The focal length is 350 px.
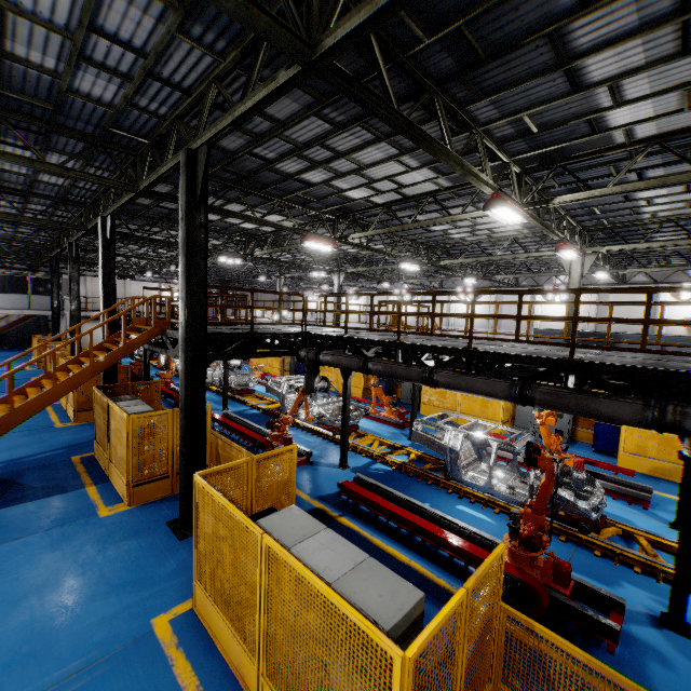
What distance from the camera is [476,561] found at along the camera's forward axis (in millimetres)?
6301

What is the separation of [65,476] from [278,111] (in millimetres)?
11066

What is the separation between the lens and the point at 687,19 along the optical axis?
478 centimetres

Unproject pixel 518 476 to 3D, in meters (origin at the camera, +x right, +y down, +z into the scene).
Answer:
(4.98, 3.77, 9.93)

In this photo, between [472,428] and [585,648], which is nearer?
[585,648]

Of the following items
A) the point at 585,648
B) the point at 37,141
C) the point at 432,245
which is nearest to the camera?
the point at 585,648

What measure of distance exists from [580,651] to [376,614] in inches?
91.5

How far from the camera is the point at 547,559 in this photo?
19.7ft

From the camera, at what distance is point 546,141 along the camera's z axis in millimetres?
8273

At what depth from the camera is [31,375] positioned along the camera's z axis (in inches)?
902

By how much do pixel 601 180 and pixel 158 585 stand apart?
1488cm

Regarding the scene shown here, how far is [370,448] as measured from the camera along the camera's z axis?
1205cm

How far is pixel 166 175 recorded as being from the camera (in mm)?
8320

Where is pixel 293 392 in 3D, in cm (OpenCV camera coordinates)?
(-254, 227, 1673)

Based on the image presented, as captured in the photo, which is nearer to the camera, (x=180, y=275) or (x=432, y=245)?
(x=180, y=275)

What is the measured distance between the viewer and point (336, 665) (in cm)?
338

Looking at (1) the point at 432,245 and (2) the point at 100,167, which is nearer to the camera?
(2) the point at 100,167

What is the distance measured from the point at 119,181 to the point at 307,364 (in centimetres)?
725

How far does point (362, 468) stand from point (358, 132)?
944cm

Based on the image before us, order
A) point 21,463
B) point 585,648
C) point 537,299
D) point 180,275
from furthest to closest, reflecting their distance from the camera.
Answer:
point 537,299, point 21,463, point 180,275, point 585,648

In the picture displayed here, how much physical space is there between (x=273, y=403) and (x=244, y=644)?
13.8 m

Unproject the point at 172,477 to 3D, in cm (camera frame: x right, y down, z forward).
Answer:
(-452, 345, 901)

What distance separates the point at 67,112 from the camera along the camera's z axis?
7.91 metres
